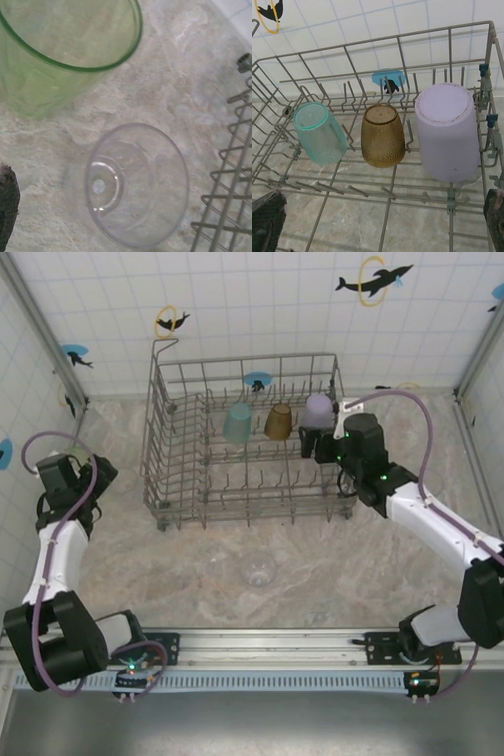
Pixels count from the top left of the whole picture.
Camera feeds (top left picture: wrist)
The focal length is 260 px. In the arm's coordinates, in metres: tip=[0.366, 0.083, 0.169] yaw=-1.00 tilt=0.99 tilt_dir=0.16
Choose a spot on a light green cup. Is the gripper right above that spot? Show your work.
Light green cup: pixel (61, 24)
Going straight down, the gripper lands at: (46, 195)
Offset right in the image ≈ -0.021 m, after correcting for the viewing angle (in raw pixels, the point is right of the landing spot)
Offset up in the image ≈ 0.123 m
Image right, in the arm's axes = (cos(yaw), sin(yaw)) = (cos(-1.00), sin(-1.00)) = (0.540, -0.841)
Image up, in the arm's axes = (-sin(yaw), cos(yaw)) = (0.841, 0.540)
Move = offset right × image right + offset up × image up = -0.021 × (0.540, -0.841) + 0.123 × (0.841, 0.540) = (0.092, 0.084) m
Goal = tip + move = (0.366, 0.083) + (0.092, 0.084) = (0.458, 0.167) m
Distance to move = √(0.092² + 0.084²) = 0.125 m
Lined up (within 0.02 m)? 0.125 ≥ 0.02, so no
